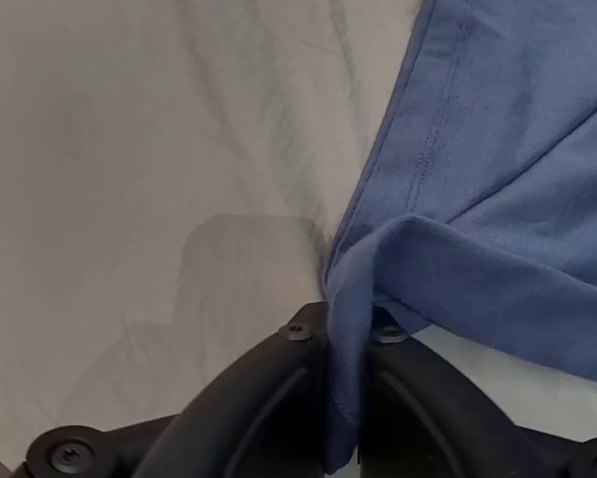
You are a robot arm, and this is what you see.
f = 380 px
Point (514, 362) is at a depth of 13.0 cm.
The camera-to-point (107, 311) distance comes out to 12.4 cm.
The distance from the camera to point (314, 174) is 13.7 cm.
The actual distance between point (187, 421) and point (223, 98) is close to 12.0 cm.
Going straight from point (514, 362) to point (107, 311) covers 15.1 cm.
